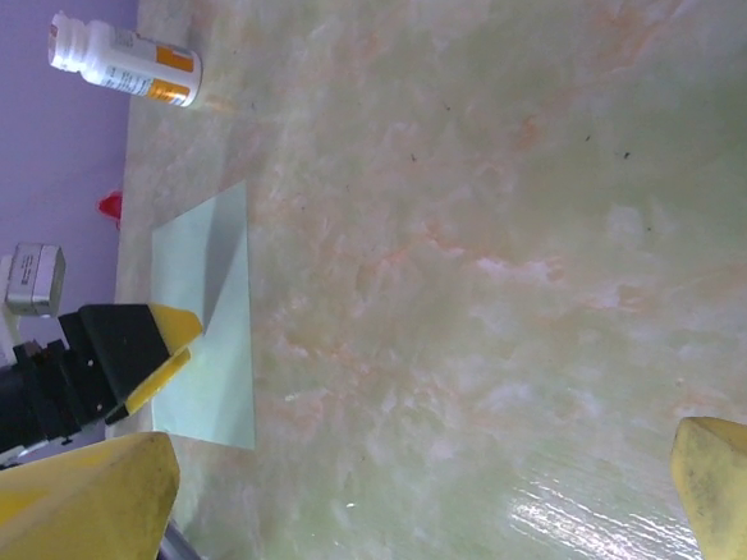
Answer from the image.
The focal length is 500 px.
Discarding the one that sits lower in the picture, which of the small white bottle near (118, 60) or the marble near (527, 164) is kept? The small white bottle.
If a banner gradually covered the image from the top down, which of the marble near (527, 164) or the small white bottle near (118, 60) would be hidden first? The small white bottle.
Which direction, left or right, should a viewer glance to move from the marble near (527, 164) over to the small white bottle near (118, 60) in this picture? Left.
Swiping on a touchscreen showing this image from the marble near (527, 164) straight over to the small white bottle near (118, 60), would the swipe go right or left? Left.
